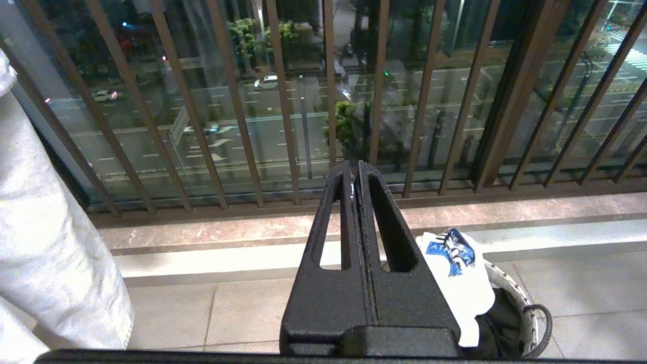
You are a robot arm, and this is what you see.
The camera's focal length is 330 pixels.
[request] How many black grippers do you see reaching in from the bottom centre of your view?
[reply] Just one
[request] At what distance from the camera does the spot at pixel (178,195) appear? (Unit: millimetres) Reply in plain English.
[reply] Around 1145 millimeters.
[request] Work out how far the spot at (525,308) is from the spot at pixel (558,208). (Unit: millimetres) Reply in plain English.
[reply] Roughly 510 millimeters.
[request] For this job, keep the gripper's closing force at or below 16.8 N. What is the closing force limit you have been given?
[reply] 16.8 N
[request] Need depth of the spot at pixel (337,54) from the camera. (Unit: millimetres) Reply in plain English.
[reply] Maybe 815 millimeters.
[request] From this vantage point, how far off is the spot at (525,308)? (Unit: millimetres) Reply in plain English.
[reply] The depth is 833 millimeters.
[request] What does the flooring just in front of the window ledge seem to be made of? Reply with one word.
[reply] Tile
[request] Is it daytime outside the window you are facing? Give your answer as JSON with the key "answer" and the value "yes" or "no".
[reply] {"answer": "no"}
